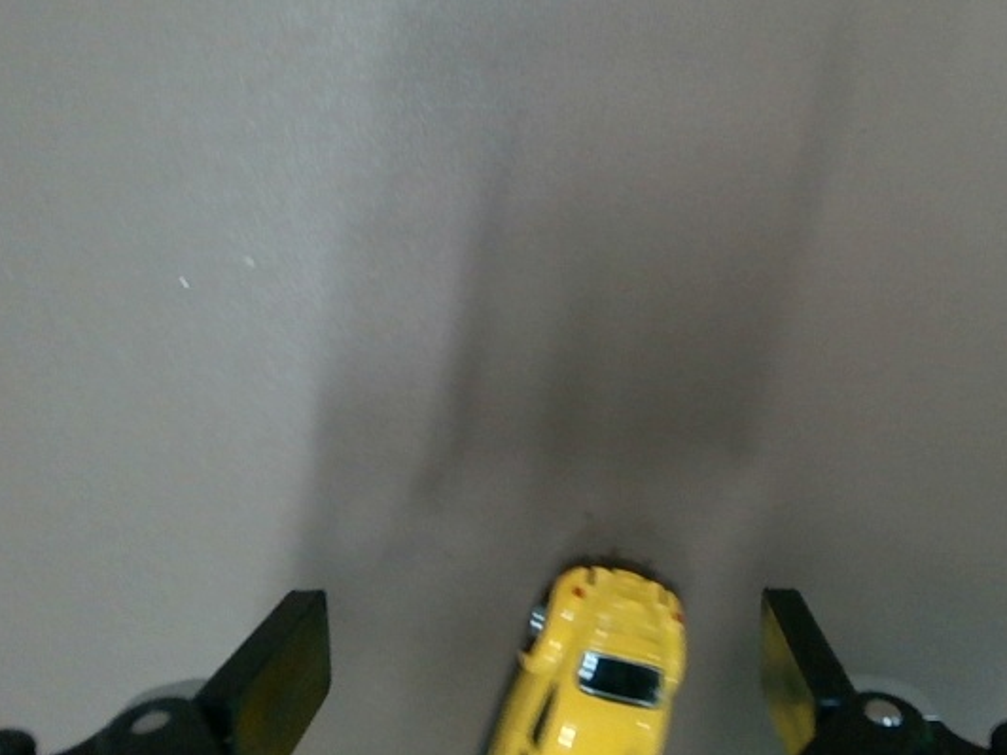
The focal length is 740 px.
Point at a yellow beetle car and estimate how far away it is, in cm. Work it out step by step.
Pixel: (583, 706)
Edges: (520, 661), (671, 702)
Apparent span = √((671 − 520)² + (702 − 661)²) = 156 px
Physical span ≈ 4.6 cm
Distance from the camera = focal length × physical span ÷ apparent span = 740 × 4.6 ÷ 156 = 21.8 cm
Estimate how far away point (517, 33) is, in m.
0.20
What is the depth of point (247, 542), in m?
0.21
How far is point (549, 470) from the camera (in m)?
0.22
